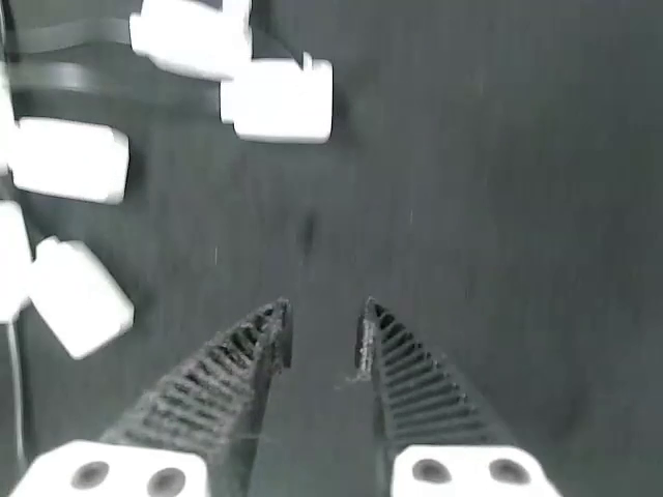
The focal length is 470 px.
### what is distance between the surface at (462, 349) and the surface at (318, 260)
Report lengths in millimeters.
Estimated: 97 millimeters.

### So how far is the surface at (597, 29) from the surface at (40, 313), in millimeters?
My estimate is 333 millimeters.

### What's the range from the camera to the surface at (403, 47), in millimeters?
About 247 millimeters from the camera.

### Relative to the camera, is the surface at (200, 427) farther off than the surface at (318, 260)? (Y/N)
N

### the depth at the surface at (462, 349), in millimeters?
It's 267 millimeters away.

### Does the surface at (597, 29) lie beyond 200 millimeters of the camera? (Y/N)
Y

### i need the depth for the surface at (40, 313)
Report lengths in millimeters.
Somewhere near 252 millimeters.

